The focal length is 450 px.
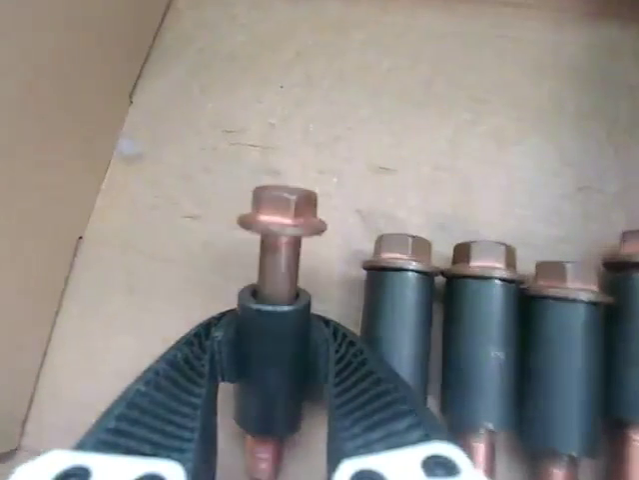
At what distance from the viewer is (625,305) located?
11.1cm

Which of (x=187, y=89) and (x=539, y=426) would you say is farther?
(x=187, y=89)

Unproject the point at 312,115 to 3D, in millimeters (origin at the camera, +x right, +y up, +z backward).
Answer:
(-6, 44, -161)

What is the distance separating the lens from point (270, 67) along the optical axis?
0.553 ft

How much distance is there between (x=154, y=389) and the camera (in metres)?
0.092

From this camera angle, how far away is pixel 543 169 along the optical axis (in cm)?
14.2

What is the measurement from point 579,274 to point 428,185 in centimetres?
5.3

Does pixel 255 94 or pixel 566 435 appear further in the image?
pixel 255 94

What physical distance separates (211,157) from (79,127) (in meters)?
0.044

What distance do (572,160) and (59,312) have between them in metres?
0.180

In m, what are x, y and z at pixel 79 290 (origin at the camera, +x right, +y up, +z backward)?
(-0.089, -0.018, -0.161)

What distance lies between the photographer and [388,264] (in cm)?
12.2

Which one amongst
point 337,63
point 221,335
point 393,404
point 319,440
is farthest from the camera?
point 337,63

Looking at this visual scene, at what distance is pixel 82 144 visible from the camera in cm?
15.6

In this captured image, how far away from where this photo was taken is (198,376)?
97mm

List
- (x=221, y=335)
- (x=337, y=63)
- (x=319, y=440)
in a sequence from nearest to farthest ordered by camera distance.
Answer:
(x=221, y=335)
(x=319, y=440)
(x=337, y=63)

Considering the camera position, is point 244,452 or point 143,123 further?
point 143,123

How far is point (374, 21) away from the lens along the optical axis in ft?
0.541

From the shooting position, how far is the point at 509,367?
0.114m

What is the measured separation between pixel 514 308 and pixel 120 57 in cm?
15.7

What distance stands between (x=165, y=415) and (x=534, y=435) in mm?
87

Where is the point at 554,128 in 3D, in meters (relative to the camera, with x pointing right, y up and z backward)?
(0.072, 0.035, -0.144)
